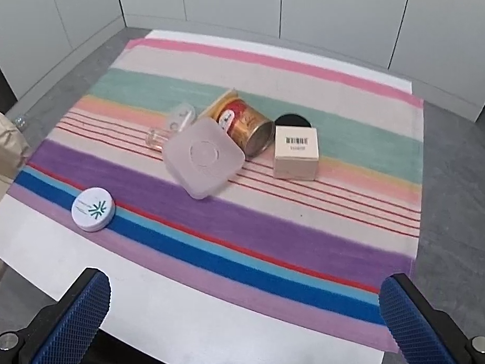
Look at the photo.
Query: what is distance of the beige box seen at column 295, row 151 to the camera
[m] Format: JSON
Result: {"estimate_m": 0.367}
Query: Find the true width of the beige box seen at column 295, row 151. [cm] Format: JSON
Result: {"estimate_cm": 5.0}
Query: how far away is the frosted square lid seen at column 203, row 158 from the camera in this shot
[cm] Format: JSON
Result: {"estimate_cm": 38.0}
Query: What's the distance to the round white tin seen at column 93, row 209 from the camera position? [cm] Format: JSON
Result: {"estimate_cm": 36.1}
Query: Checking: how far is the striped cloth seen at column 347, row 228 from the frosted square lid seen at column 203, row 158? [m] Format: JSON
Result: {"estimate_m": 0.186}
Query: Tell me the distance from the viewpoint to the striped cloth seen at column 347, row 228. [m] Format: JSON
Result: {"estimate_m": 0.357}
